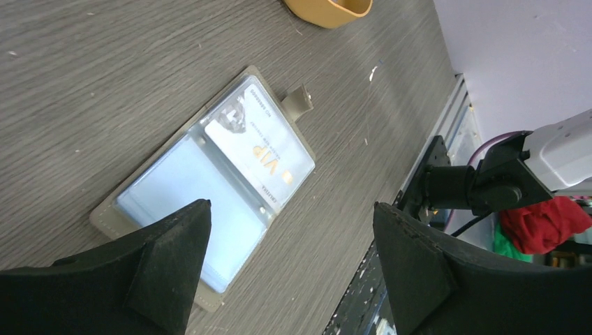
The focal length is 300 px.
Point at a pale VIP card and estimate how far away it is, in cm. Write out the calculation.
Position in the image: (261, 143)
Opposite edges: (225, 99), (299, 184)
Apparent size = √((299 − 225)² + (184 − 99)²) = 113 px
Physical size ≈ 9.2 cm
Depth = focal length × physical size / apparent size = 300 × 9.2 / 113 = 24.4 cm
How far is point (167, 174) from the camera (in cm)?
18.2
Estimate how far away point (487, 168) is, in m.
0.36
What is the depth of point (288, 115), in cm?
26.2
